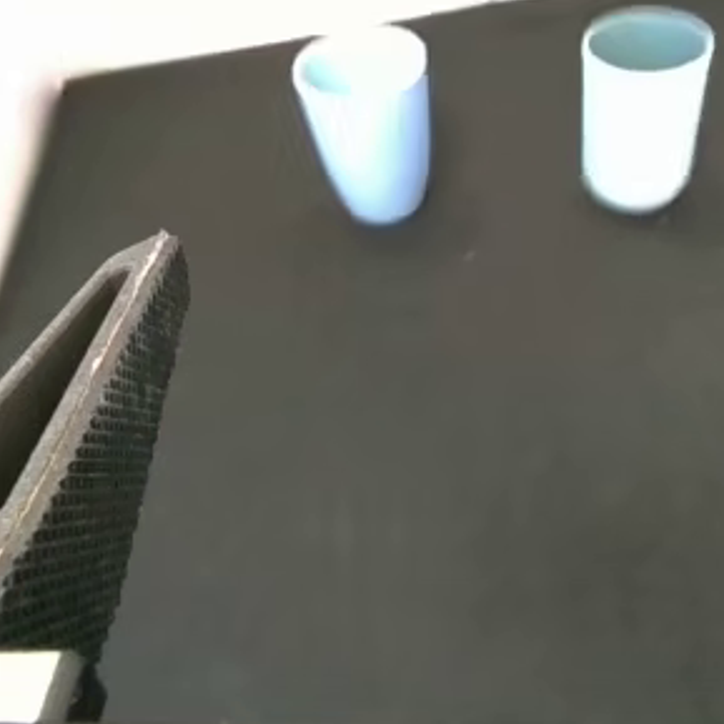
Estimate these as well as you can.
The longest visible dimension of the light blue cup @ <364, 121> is 11.9 centimetres.
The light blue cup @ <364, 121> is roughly 7.0 centimetres across.
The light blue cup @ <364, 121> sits 45.0 centimetres from the camera.
